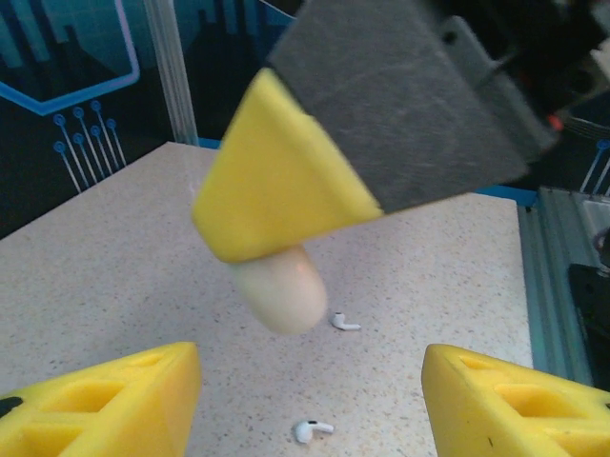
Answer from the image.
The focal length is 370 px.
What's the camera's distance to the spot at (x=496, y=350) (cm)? About 37.2 centimeters.
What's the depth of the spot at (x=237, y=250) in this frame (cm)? About 8.3 centimeters.
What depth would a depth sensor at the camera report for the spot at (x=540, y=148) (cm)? About 7.0 centimeters.
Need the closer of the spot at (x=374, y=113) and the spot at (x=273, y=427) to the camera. The spot at (x=374, y=113).
